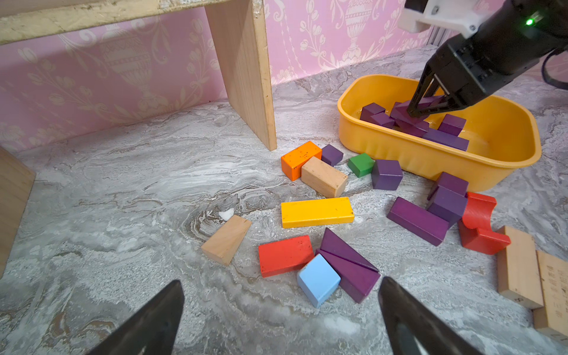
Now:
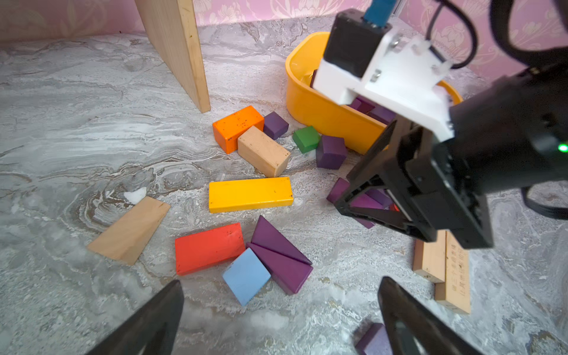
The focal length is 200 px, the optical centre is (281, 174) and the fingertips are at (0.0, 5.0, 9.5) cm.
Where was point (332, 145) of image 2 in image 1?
[387, 167]
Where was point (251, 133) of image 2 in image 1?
[312, 162]
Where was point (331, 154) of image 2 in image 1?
[387, 175]
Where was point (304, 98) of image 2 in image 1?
[355, 131]
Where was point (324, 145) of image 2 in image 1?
[380, 167]
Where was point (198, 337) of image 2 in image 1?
[280, 330]
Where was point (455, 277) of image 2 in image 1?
[558, 301]
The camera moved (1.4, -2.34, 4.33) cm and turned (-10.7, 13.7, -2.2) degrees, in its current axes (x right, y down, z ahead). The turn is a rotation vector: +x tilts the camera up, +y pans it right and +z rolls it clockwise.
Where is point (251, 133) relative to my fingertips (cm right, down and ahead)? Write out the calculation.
Same point in image 1: (312, 162)
Lens distortion: small
Without the rotation = (312, 162) rotated by (10.7, -13.7, 2.2) degrees = (265, 124)
Shift in x = 265 - 251 = 14 px
Pixels from centre = 265 - 281 = -16 px
Depth = (focal length * move right - pixels from centre * move ahead) / shift = (200 * 1.4 - (-16) * 4.33) / 14 = (280 - (-69.28)) / 14 = 349.28 / 14 = 24.9 cm
Right of the camera: about -3.8 cm
Down from the camera: about -4.8 cm
Offset = (right, down, depth) - fingertips = (-3.8, -4.8, 24.9) - (0.0, 5.0, 9.5) = (-3.8, -9.8, 15.4) cm
Would closing now pinch that exact spot? no
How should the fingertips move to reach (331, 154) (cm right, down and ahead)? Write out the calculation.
Same point in image 1: (387, 175)
Lens distortion: small, but non-square pixels can throw off triangulation
Depth by eye: about 24.6 cm
Right of the camera: about 6.2 cm
Down from the camera: about -2.3 cm
Offset = (right, down, depth) - fingertips = (6.2, -2.3, 24.6) - (0.0, 5.0, 9.5) = (6.2, -7.3, 15.1) cm
Would closing now pinch that exact spot? no
